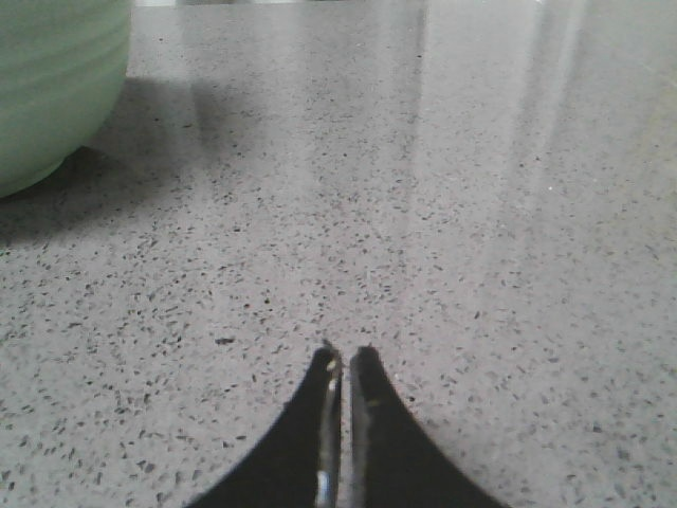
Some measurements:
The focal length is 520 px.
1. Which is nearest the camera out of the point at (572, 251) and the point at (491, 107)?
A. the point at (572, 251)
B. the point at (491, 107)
A
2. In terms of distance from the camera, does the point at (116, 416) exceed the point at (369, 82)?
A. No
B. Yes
A
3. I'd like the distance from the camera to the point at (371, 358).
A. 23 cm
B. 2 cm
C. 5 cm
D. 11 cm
D
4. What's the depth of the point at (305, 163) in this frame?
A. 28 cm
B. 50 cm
A
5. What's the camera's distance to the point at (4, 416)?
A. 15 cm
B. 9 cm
A
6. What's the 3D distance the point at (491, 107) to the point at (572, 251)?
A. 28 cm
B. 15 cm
B
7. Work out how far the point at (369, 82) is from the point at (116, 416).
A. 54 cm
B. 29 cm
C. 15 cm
B
